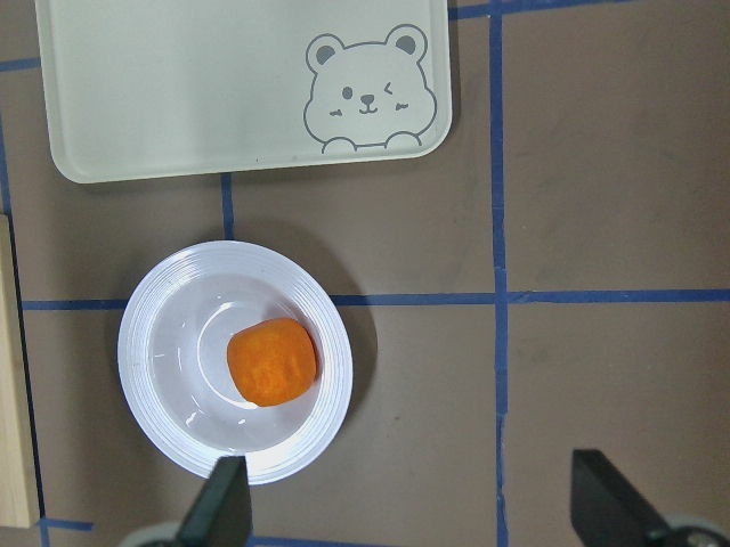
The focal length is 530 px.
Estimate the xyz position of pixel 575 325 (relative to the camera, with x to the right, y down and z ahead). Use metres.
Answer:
(0.174, 0.043, 0.445)

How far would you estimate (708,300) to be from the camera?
0.423m

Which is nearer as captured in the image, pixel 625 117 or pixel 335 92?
pixel 625 117

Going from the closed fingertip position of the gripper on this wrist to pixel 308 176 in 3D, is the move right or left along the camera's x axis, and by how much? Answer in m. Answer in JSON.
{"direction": "left", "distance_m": 0.064}

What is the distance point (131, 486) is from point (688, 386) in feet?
1.751

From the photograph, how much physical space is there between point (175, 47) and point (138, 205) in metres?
0.150

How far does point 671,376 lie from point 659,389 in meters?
0.014

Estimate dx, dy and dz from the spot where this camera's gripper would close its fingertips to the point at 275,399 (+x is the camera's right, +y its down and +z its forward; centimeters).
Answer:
(-8.7, 4.5, 27.4)

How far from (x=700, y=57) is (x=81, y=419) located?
0.654m

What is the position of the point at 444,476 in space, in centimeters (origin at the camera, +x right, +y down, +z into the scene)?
(7.0, 18.4, 48.1)

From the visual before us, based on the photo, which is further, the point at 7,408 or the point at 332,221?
the point at 7,408

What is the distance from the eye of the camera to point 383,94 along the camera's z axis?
1.481 ft

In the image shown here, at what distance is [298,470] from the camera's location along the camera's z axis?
1.569 feet

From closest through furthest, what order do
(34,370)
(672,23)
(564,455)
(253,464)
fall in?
1. (672,23)
2. (564,455)
3. (253,464)
4. (34,370)

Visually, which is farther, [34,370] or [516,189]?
[34,370]

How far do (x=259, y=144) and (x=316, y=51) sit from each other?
3.70 inches

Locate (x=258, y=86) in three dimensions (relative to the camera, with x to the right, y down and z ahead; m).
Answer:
(-0.097, -0.167, 0.471)

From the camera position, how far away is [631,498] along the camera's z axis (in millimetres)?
118

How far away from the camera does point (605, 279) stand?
0.436 m

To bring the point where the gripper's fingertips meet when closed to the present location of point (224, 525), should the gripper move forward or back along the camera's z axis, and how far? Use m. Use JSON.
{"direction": "back", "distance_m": 0.037}

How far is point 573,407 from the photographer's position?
452 mm

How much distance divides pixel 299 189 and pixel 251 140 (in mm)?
62

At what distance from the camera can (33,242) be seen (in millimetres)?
537

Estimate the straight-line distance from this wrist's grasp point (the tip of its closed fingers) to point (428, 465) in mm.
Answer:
346

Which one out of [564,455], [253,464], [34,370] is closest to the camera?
[564,455]

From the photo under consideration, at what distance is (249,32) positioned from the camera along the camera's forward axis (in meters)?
0.467

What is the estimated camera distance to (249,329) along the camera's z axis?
44.4cm
